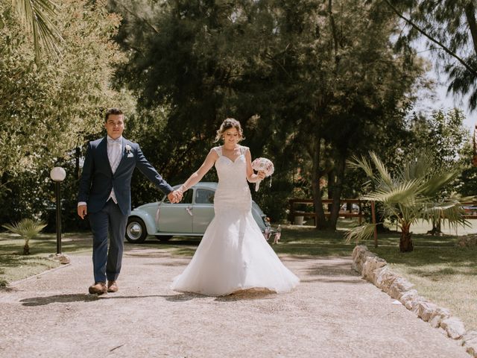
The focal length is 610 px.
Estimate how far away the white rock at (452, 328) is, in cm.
492.2
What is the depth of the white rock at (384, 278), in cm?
748.0
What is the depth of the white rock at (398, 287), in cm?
682.8
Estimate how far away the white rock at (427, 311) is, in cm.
563.3
